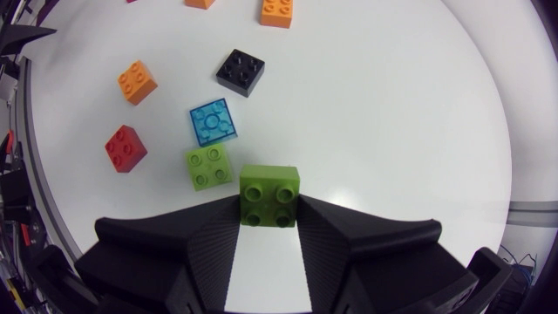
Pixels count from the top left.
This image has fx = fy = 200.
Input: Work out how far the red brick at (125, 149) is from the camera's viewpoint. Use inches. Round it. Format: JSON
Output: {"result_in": 5}
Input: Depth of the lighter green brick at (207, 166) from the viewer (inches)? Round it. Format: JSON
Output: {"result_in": 6}
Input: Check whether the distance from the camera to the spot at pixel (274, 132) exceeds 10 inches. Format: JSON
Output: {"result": false}
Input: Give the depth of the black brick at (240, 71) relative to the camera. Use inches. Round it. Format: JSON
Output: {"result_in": 6}
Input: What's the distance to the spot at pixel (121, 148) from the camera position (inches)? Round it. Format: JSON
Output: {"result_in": 5}
